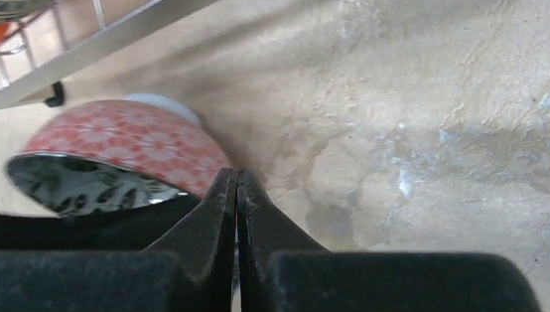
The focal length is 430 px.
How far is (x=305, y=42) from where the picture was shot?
0.194 metres

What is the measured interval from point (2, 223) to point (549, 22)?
0.218 metres

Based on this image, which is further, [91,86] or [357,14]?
[91,86]

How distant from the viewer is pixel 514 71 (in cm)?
15.4

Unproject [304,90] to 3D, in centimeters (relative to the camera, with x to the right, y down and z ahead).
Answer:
(1.3, -3.0, 20.1)

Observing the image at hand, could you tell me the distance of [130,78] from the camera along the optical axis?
0.266 meters

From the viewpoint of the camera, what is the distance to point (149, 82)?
0.847 feet

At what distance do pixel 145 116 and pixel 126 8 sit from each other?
0.089 metres

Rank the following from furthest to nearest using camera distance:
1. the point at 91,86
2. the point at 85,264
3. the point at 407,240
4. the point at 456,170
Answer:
the point at 91,86, the point at 407,240, the point at 456,170, the point at 85,264

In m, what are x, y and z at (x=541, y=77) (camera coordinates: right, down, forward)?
(0.090, -0.027, 0.150)

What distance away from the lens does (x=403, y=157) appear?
185 millimetres

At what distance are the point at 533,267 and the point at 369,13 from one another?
11.5 cm

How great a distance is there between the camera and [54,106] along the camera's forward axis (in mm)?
323

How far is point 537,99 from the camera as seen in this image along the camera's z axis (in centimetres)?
15.3

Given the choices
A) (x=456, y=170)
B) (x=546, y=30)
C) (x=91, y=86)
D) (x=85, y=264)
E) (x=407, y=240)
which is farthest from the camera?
(x=91, y=86)

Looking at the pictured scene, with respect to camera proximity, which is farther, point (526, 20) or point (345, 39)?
point (345, 39)

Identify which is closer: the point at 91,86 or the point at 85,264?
the point at 85,264

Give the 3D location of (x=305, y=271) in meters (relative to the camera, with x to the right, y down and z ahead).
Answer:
(0.002, 0.009, 0.035)

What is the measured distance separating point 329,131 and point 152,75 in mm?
119

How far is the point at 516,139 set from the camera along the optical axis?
0.525ft

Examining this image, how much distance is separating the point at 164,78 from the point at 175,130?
0.058m

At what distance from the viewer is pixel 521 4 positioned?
147 millimetres

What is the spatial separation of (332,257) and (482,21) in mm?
148
